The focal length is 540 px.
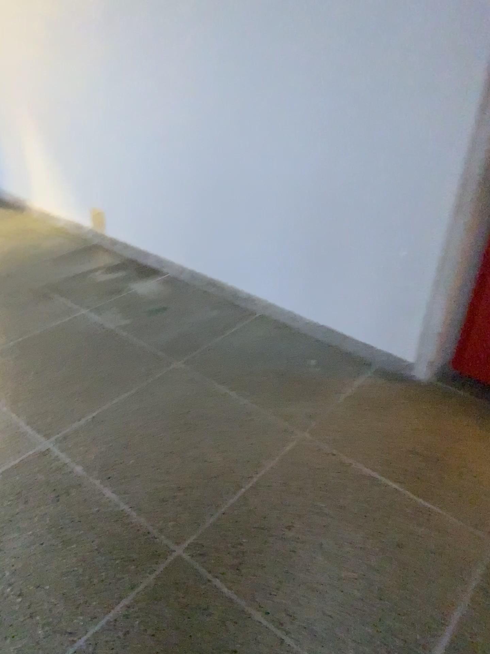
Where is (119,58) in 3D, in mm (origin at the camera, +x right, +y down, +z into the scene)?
(-657, -1382, 2865)

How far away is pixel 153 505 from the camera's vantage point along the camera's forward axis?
177 cm

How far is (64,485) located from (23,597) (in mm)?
392

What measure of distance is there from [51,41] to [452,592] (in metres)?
3.37

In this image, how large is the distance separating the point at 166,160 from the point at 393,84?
1339 millimetres

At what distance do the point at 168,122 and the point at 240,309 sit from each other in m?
1.04

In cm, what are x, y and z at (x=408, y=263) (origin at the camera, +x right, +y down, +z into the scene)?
(69, -24, 226)

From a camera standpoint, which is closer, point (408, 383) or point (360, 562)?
point (360, 562)

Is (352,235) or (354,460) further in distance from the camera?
(352,235)

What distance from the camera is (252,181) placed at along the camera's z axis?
2.61 metres

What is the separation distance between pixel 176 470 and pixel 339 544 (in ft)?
1.99

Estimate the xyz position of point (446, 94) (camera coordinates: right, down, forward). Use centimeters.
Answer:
(71, -79, 191)

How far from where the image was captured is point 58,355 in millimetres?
2475

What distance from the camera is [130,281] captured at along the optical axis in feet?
10.3

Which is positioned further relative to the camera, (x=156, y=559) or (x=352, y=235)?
(x=352, y=235)

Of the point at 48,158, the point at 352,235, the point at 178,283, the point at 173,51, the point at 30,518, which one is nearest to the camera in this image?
the point at 30,518

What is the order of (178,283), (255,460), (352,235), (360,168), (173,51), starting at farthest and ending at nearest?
(178,283)
(173,51)
(352,235)
(360,168)
(255,460)

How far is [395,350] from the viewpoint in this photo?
2445 mm

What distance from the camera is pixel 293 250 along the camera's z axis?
8.59 feet

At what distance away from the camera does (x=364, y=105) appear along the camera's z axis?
2111 millimetres

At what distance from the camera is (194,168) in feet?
9.26

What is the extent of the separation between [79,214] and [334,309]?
77.5 inches

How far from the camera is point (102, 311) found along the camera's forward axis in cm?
283
